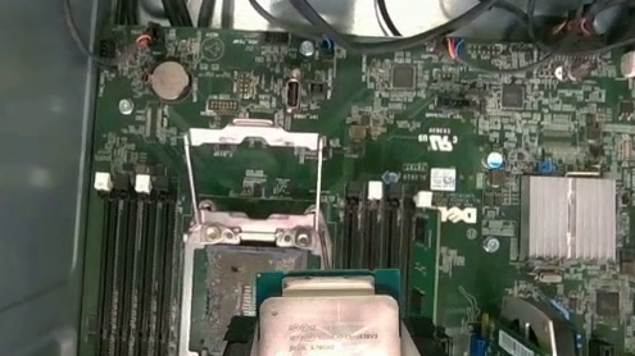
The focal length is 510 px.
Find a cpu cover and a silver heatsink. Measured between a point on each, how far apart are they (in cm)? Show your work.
Cpu cover: pixel (254, 136), depth ≈ 25.5 cm
Silver heatsink: pixel (568, 213), depth ≈ 25.2 cm
Difference in the image plane ≈ 16.1 cm
Depth difference = 25.5 − 25.2 = 0.3 cm
Total distance = √(difference in the image plane² + depth difference²) = √(16.1² + 0.3²) = 16.1 cm
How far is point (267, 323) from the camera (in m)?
0.154
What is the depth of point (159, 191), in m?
0.256
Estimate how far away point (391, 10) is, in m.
0.285
